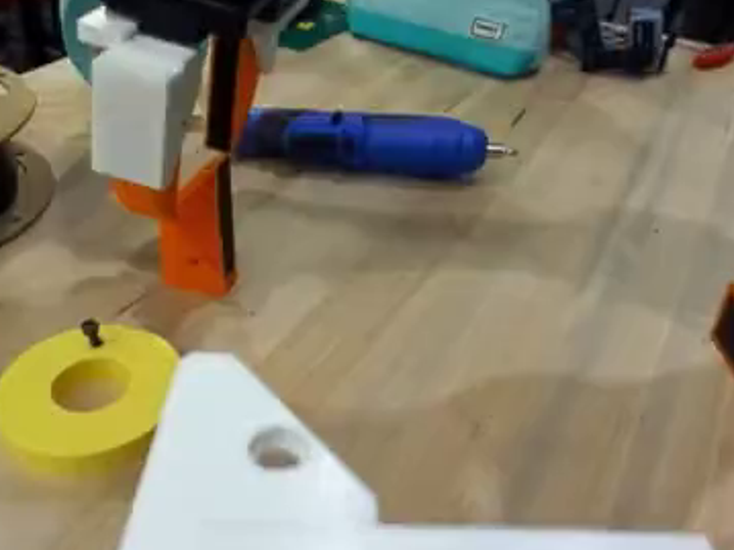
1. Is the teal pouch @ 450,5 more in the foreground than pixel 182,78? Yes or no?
No
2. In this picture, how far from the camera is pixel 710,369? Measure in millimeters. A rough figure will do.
~421 millimeters
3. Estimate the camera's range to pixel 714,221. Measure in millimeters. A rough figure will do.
~553 millimeters
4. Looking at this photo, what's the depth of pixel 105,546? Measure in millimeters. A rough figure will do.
~313 millimeters
